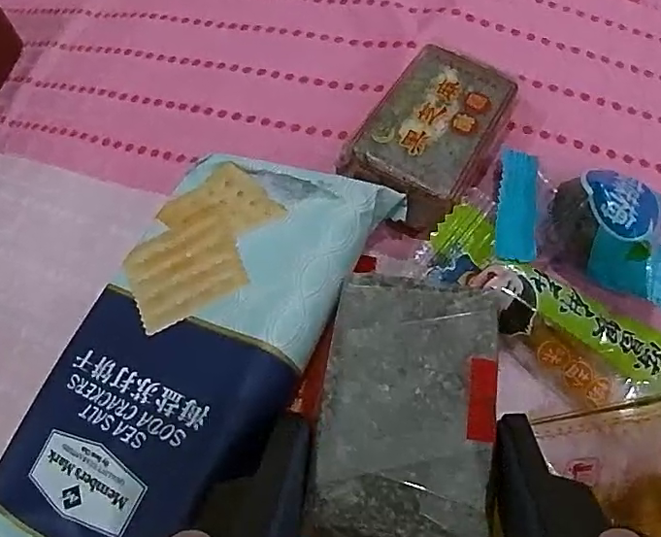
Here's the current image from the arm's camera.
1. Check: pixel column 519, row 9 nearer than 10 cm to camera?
no
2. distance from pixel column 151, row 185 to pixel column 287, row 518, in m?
about 0.123 m
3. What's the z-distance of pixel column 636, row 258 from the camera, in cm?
about 12.9 cm
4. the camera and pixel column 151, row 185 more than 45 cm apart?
no
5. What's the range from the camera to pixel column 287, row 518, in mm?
about 94 mm
